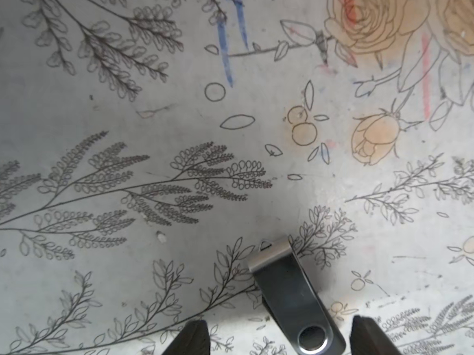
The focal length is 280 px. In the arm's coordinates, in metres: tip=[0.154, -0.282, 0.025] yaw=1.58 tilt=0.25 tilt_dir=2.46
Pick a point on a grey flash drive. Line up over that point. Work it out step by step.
Grey flash drive: pixel (291, 301)
Going straight down, the gripper lands at: (272, 319)
Gap right in the picture ≈ 0.007 m
Gap up in the picture ≈ 0.007 m
Picture right, in the arm's axes = (cos(yaw), sin(yaw)) = (cos(1.58), sin(1.58)) = (-0.009, 1.000)
Picture up, in the arm's axes = (-sin(yaw), cos(yaw)) = (-1.000, -0.009)
Move = gap right · picture right + gap up · picture up = 0.007 · (-0.009, 1.000) + 0.007 · (-1.000, -0.009) = (-0.007, 0.007) m
Goal = tip + move = (0.154, -0.282) + (-0.007, 0.007) = (0.147, -0.275) m
Length of the move = √((-0.007)² + 0.007²) = 0.010 m
Already lined up (within 0.02 m)? 0.010 < 0.02, so yes
